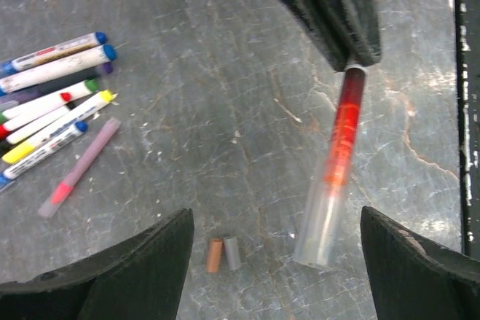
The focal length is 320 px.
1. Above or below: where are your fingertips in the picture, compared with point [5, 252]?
Above.
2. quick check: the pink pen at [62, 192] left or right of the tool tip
left
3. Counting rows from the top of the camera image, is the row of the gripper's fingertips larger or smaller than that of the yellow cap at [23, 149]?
Larger.
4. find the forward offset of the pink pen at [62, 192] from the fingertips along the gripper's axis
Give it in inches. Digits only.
4.1
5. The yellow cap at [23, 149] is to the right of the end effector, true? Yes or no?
No.
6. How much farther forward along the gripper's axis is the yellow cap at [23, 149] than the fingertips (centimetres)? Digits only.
13.4
